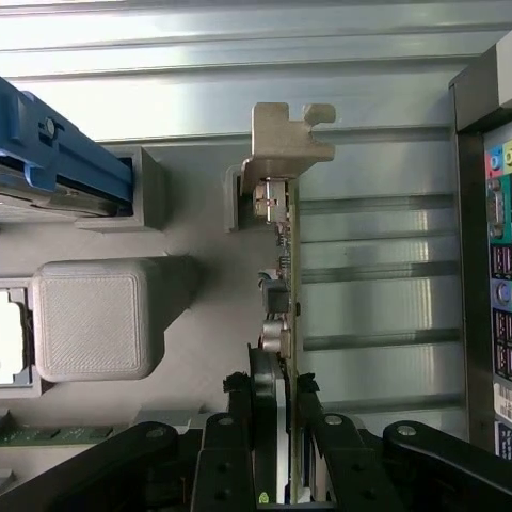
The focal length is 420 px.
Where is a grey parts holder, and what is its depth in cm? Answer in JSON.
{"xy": [104, 312], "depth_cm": 9.7}
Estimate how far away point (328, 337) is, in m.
0.25
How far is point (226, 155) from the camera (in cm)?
23.8
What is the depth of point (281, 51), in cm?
24.1
